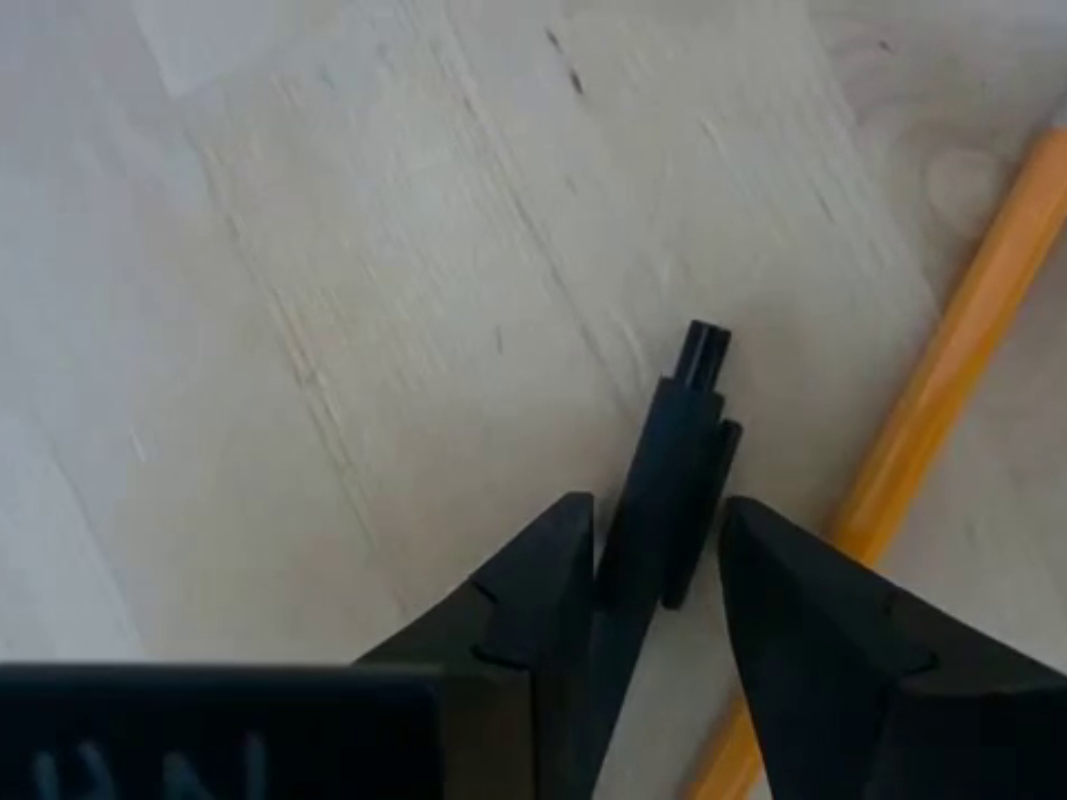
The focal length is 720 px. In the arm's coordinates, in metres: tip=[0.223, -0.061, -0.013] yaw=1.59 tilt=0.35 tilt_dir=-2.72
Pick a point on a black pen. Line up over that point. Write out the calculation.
Black pen: at (661, 501)
Spot straight below the gripper: (662, 532)
Error right in the picture ≈ 0.000 m
Error up in the picture ≈ 0.006 m
Picture right, in the arm's axes = (cos(yaw), sin(yaw)) = (cos(1.59), sin(1.59)) = (-0.019, 1.000)
Picture up, in the arm's axes = (-sin(yaw), cos(yaw)) = (-1.000, -0.019)
Move = error right · picture right + error up · picture up = 0.000 · (-0.019, 1.000) + 0.006 · (-1.000, -0.019) = (-0.006, 0.000) m
Goal = tip + move = (0.223, -0.061) + (-0.006, 0.000) = (0.217, -0.061) m
Length of the move = √((-0.006)² + 0.000²) = 0.006 m
Lined up before moving (within 0.02 m)? 0.006 < 0.02, so yes
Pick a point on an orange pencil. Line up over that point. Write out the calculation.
Orange pencil: at (945, 387)
Spot straight below the gripper: (662, 532)
Error right in the picture ≈ 0.039 m
Error up in the picture ≈ 0.022 m
Picture right, in the arm's axes = (cos(yaw), sin(yaw)) = (cos(1.59), sin(1.59)) = (-0.019, 1.000)
Picture up, in the arm's axes = (-sin(yaw), cos(yaw)) = (-1.000, -0.019)
Move = error right · picture right + error up · picture up = 0.039 · (-0.019, 1.000) + 0.022 · (-1.000, -0.019) = (-0.023, 0.039) m
Goal = tip + move = (0.223, -0.061) + (-0.023, 0.039) = (0.200, -0.022) m
Length of the move = √((-0.023)² + 0.039²) = 0.045 m
Lined up before moving (within 0.02 m)? 0.045 ≥ 0.02, so no
